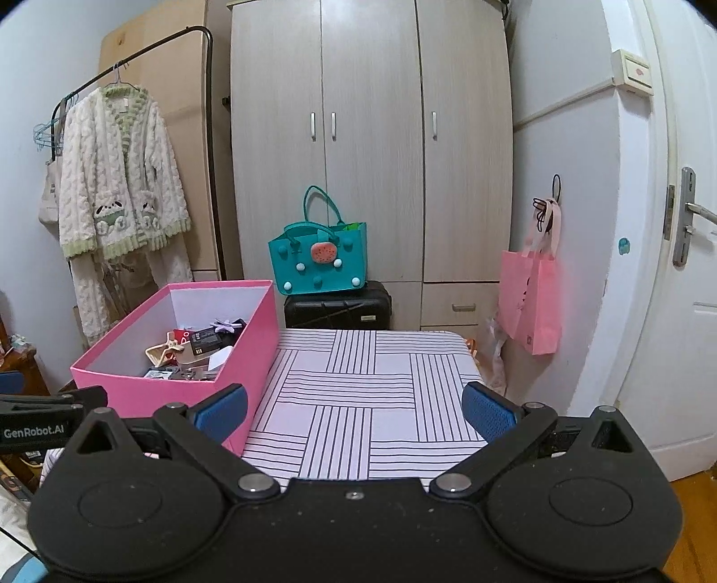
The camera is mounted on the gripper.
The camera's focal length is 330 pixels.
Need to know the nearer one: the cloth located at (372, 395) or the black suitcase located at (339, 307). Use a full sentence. Of the cloth located at (372, 395) and the black suitcase located at (339, 307), nearest the camera position is the cloth.
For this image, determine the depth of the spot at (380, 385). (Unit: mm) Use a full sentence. The spot at (380, 385) sits 465 mm from the camera.
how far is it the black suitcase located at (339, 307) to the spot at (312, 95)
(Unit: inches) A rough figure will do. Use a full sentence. In the real scene, the black suitcase located at (339, 307) and the spot at (312, 95) are separated by 31 in, point to point.
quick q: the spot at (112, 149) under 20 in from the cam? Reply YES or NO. NO.
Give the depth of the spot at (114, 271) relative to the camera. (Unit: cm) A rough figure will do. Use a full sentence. Along the camera's viewing axis, the spot at (114, 271) is 137 cm out.
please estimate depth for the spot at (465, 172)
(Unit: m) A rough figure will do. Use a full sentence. Seen from the camera, the spot at (465, 172) lies at a depth of 1.12 m.
